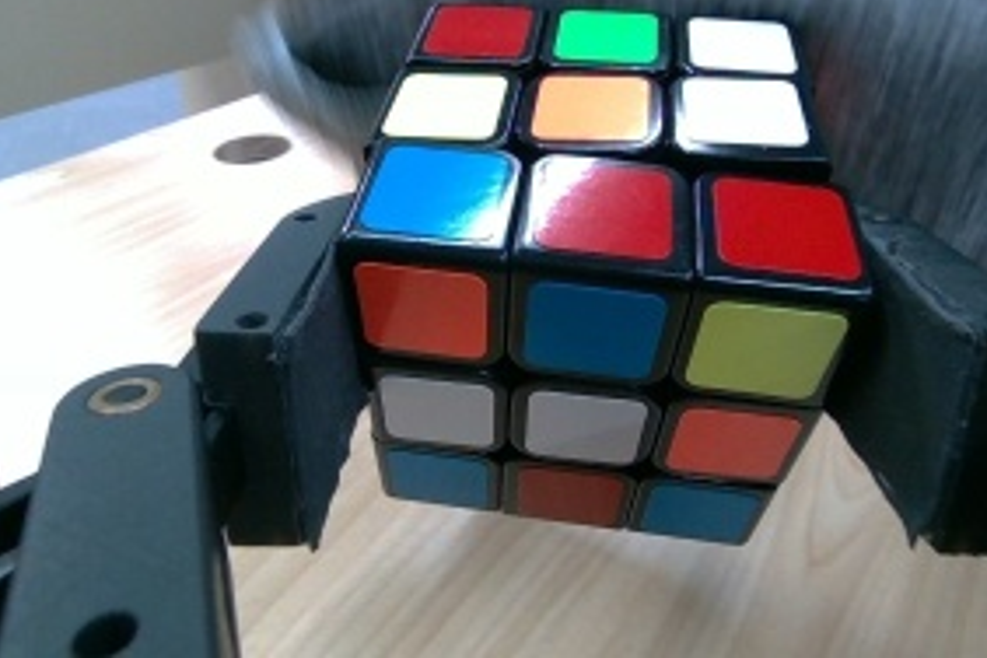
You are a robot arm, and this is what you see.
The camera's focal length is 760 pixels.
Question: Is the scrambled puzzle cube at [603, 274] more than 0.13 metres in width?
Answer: no

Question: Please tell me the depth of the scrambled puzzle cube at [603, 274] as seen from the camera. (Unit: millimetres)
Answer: 84 millimetres, roughly.

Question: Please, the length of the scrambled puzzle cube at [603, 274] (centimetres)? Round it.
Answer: Around 9 centimetres, longest side.

